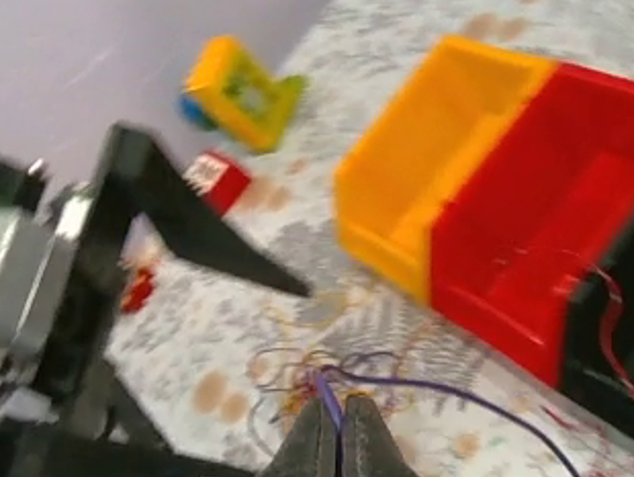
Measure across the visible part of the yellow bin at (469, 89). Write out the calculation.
Actual size ≈ 18.1 cm
Edges: (366, 263), (484, 45)
Apparent size = √((484 - 366)² + (263 - 45)²) = 248 px
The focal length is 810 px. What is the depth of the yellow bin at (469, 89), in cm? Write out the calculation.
Depth = focal length · actual size / apparent size = 810 · 18.1 / 248 = 59.1 cm
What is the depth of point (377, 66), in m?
0.79
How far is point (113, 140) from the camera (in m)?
0.31
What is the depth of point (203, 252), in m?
0.37
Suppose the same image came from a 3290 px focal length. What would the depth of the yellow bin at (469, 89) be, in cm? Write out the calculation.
Depth = focal length · actual size / apparent size = 3290 · 18.1 / 248 = 240.1 cm
